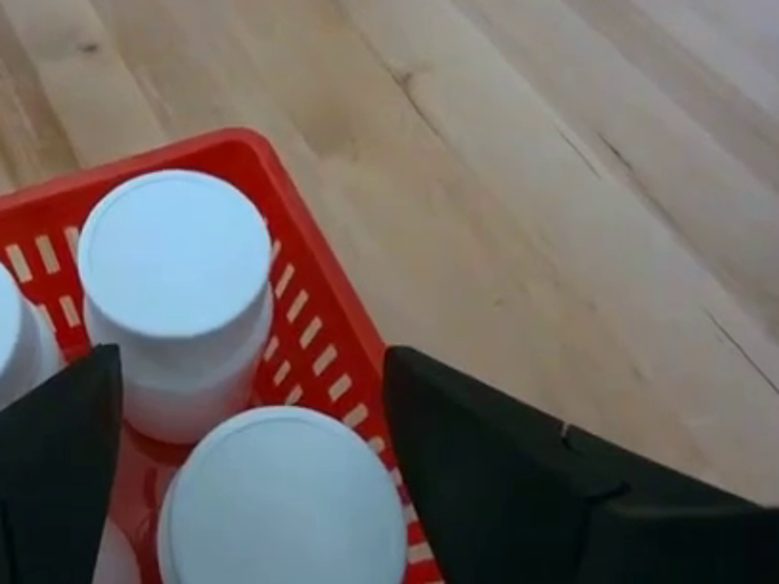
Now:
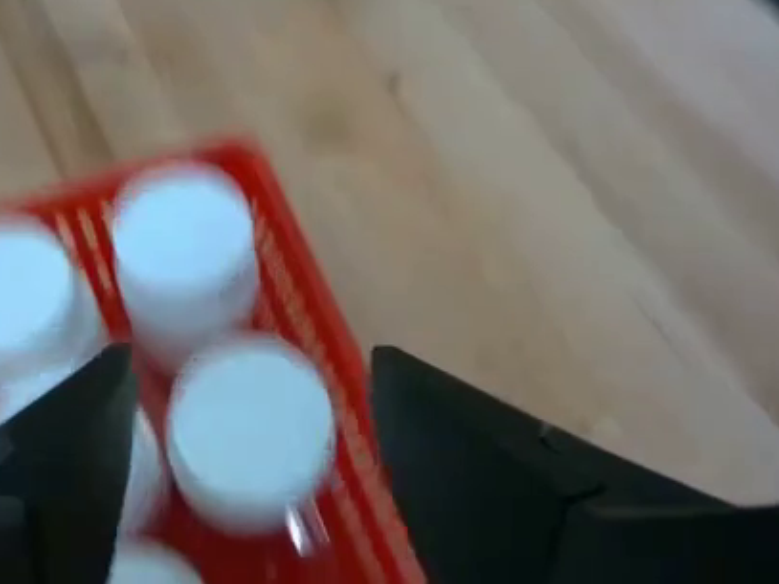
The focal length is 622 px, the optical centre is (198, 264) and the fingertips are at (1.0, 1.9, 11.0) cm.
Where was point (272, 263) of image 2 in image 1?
[284, 285]
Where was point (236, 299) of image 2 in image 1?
[243, 342]
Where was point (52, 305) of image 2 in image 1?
[0, 359]
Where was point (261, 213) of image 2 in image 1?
[269, 225]
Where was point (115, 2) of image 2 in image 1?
out of view
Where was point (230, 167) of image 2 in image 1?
[231, 168]
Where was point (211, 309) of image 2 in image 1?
[212, 359]
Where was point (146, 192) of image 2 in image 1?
[122, 199]
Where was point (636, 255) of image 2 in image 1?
[697, 261]
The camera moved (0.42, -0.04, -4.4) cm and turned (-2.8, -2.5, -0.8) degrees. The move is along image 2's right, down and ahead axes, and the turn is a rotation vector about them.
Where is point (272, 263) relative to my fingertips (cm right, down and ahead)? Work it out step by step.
Same point in image 1: (284, 285)
Lens distortion: small
Without the rotation = (284, 285) rotated by (2.8, 2.5, 0.8) degrees = (312, 256)
Parallax in x = 312 − 272 = 40 px
Pixels from centre = 312 − 198 = 114 px
Depth = (focal length × move right − pixels from centre × move ahead) ÷ parallax = (622 × 0.42 − 114 × (-4.4)) ÷ 40 = (261.24 − (-501.6)) ÷ 40 = 762.84 ÷ 40 = 19.1 cm
Right of the camera = (x − centre x) × depth ÷ focal length = (272 − 198) × 19.1 ÷ 622 = 2.3 cm
Down from the camera = (y − centre y) × depth ÷ focal length = (263 − 264) × 19.1 ÷ 622 = 0.0 cm
Offset = (right, down, depth) − fingertips = (2.3, 0.0, 19.1) − (1.0, 1.9, 11.0) = (1.3, -1.9, 8.1) cm
If I closed now, would that point be between the fingertips? no
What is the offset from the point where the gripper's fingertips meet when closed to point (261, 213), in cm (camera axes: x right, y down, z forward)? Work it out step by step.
Same point in image 1: (269, 225)
Lens distortion: small
Without the rotation = (269, 225) rotated by (2.8, 2.5, 0.8) degrees = (298, 195)
Parallax in x = 298 − 261 = 37 px
Pixels from centre = 298 − 198 = 100 px
Depth = (focal length × move right − pixels from centre × move ahead) ÷ parallax = (622 × 0.42 − 100 × (-4.4)) ÷ 37 = (261.24 − (-440)) ÷ 37 = 701.24 ÷ 37 = 19.0 cm
Right of the camera = (x − centre x) × depth ÷ focal length = (261 − 198) × 19.0 ÷ 622 = 1.9 cm
Down from the camera = (y − centre y) × depth ÷ focal length = (213 − 264) × 19.0 ÷ 622 = -1.6 cm
Offset = (right, down, depth) − fingertips = (1.9, -1.6, 19.0) − (1.0, 1.9, 11.0) = (0.9, -3.5, 8.0) cm
If I closed now, would that point be between the fingertips? no
